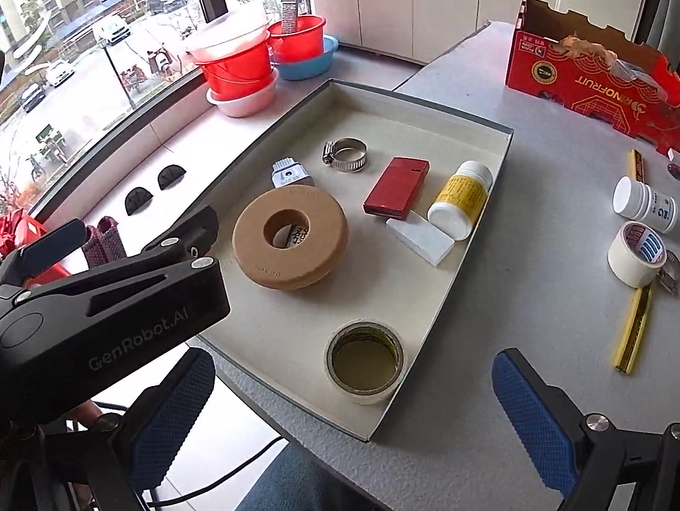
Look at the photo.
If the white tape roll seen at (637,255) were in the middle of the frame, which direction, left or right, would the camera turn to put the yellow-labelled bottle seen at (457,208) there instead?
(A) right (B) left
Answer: B
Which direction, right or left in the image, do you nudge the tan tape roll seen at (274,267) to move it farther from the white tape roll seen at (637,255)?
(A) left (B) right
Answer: A
